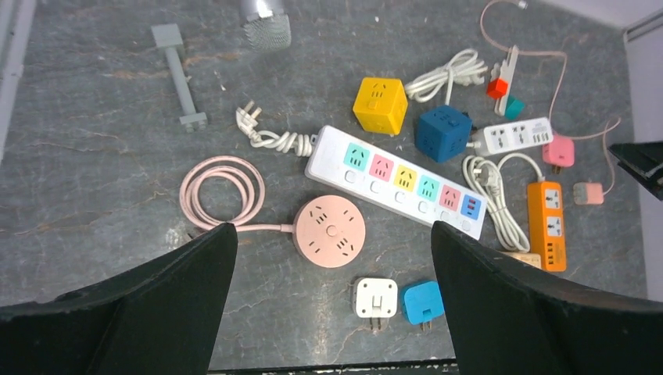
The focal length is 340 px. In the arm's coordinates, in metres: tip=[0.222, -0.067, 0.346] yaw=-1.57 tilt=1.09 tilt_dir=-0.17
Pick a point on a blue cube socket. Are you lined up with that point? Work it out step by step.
Blue cube socket: at (422, 297)
Going straight down, the gripper lands at: (258, 244)
Gap right in the picture: about 0.246 m
Gap up in the picture: about -0.080 m
Picture right, in the arm's axes = (cos(yaw), sin(yaw)) = (cos(-1.57), sin(-1.57)) = (0.001, -1.000)
Picture up, in the arm's axes = (-sin(yaw), cos(yaw)) = (1.000, 0.001)
Move = gap right * picture right + gap up * picture up = 0.246 * (0.001, -1.000) + (-0.080) * (1.000, 0.001) = (-0.080, -0.246) m
Target = tip + move = (0.222, -0.067) + (-0.080, -0.246) = (0.142, -0.313) m
Length of the move = sqrt((-0.080)^2 + (-0.246)^2) = 0.259 m
Lined up (within 0.02 m)? 0.259 >= 0.02, so no
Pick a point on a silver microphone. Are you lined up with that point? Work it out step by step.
Silver microphone: at (266, 19)
Going straight down, the gripper lands at: (258, 244)
Gap right in the picture: about -0.018 m (measured parallel to the ground, though from here the point appears right of the landing spot)
Gap up in the picture: about 0.203 m
Picture right, in the arm's axes = (cos(yaw), sin(yaw)) = (cos(-1.57), sin(-1.57)) = (0.001, -1.000)
Picture up, in the arm's axes = (-sin(yaw), cos(yaw)) = (1.000, 0.001)
Move = gap right * picture right + gap up * picture up = -0.018 * (0.001, -1.000) + 0.203 * (1.000, 0.001) = (0.203, 0.018) m
Target = tip + move = (0.222, -0.067) + (0.203, 0.018) = (0.425, -0.049) m
Length of the move = sqrt(0.203^2 + 0.018^2) = 0.204 m
Lined up (within 0.02 m)? 0.204 >= 0.02, so no
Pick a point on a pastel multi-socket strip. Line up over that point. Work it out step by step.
Pastel multi-socket strip: at (351, 166)
Going straight down, the gripper lands at: (258, 244)
Gap right in the picture: about 0.125 m
Gap up in the picture: about 0.112 m
Picture right, in the arm's axes = (cos(yaw), sin(yaw)) = (cos(-1.57), sin(-1.57)) = (0.001, -1.000)
Picture up, in the arm's axes = (-sin(yaw), cos(yaw)) = (1.000, 0.001)
Move = gap right * picture right + gap up * picture up = 0.125 * (0.001, -1.000) + 0.112 * (1.000, 0.001) = (0.112, -0.125) m
Target = tip + move = (0.222, -0.067) + (0.112, -0.125) = (0.334, -0.192) m
Length of the move = sqrt(0.112^2 + (-0.125)^2) = 0.168 m
Lined up to begin with (within 0.02 m)? 0.168 >= 0.02, so no
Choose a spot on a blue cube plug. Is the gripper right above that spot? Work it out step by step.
Blue cube plug: at (445, 125)
Going straight down, the gripper lands at: (258, 244)
Gap right in the picture: about 0.258 m
Gap up in the picture: about 0.173 m
Picture right, in the arm's axes = (cos(yaw), sin(yaw)) = (cos(-1.57), sin(-1.57)) = (0.001, -1.000)
Picture up, in the arm's axes = (-sin(yaw), cos(yaw)) = (1.000, 0.001)
Move = gap right * picture right + gap up * picture up = 0.258 * (0.001, -1.000) + 0.173 * (1.000, 0.001) = (0.173, -0.258) m
Target = tip + move = (0.222, -0.067) + (0.173, -0.258) = (0.395, -0.325) m
Length of the move = sqrt(0.173^2 + (-0.258)^2) = 0.311 m
Lined up (within 0.02 m)? 0.311 >= 0.02, so no
